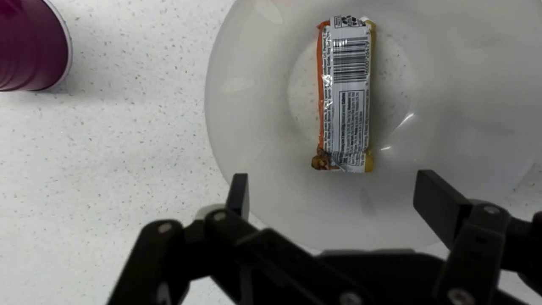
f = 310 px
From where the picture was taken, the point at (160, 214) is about 32.2 cm away.
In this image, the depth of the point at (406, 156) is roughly 26.1 cm.
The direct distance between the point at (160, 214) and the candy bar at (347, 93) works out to 22.5 cm.
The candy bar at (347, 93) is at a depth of 22.7 cm.
